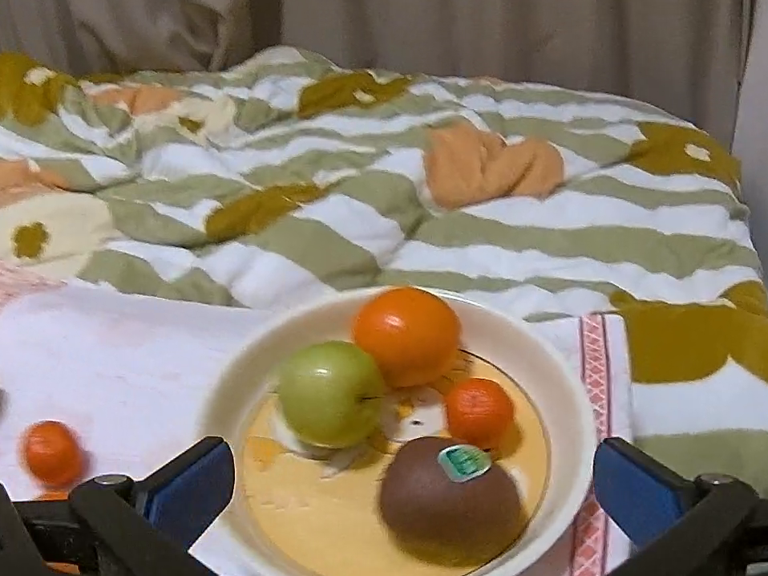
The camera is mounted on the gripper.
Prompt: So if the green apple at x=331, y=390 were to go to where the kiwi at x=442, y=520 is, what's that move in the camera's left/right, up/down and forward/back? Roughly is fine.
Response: right by 5 cm, down by 5 cm and back by 4 cm

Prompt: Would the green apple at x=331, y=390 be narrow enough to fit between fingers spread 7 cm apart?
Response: yes

